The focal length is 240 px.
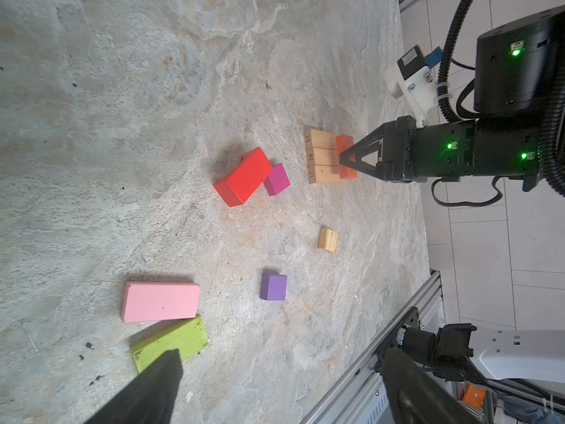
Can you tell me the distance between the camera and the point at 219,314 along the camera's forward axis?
25.3 centimetres

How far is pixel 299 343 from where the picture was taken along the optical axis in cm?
32.6

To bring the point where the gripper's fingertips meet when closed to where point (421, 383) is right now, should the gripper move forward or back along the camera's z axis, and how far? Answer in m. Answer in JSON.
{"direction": "back", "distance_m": 0.021}

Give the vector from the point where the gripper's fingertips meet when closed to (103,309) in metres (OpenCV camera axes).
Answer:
(-0.145, 0.018, 0.098)

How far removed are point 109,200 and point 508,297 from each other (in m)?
0.896

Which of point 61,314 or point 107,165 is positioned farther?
point 107,165

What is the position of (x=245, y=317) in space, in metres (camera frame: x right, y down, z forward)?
(-0.044, 0.117, 0.274)

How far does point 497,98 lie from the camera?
0.211 meters

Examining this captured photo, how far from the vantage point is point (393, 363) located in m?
0.085

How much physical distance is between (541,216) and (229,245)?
0.741 metres

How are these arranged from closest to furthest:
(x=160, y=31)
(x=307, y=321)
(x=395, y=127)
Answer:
(x=160, y=31) → (x=395, y=127) → (x=307, y=321)

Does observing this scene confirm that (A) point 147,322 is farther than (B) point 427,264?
No

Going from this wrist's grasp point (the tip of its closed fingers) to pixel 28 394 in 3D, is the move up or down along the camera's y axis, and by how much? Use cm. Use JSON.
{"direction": "down", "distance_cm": 6.2}

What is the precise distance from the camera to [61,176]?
0.181 m

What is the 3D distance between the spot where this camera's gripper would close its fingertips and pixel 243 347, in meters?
0.205

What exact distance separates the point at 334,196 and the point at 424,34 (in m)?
0.592

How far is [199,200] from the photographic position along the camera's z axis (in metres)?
0.250

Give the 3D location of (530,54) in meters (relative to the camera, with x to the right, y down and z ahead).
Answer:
(0.190, -0.112, 0.188)

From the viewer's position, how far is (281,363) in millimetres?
303

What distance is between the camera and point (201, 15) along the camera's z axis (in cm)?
27.1

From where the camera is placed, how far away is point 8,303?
0.511ft

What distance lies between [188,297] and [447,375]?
48.5 centimetres

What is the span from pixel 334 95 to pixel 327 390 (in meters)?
0.458

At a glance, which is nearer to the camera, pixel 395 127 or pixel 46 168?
pixel 46 168

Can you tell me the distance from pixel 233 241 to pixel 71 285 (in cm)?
14.2

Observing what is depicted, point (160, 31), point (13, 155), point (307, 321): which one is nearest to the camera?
point (13, 155)

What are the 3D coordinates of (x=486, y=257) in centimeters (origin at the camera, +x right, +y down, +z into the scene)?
(56.3, 11.8, 64.8)
